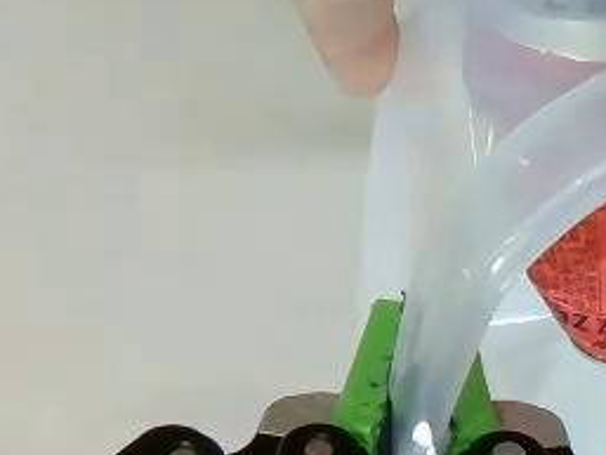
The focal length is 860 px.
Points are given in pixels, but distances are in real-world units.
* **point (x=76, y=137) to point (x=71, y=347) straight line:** 14.4cm.
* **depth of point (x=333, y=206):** 39.2cm.
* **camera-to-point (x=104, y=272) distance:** 40.0cm.
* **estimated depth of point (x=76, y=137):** 33.7cm.
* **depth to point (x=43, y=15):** 29.4cm.
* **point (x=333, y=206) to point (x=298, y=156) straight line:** 3.7cm.
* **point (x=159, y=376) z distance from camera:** 47.2cm.
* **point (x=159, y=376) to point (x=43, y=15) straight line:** 23.9cm.
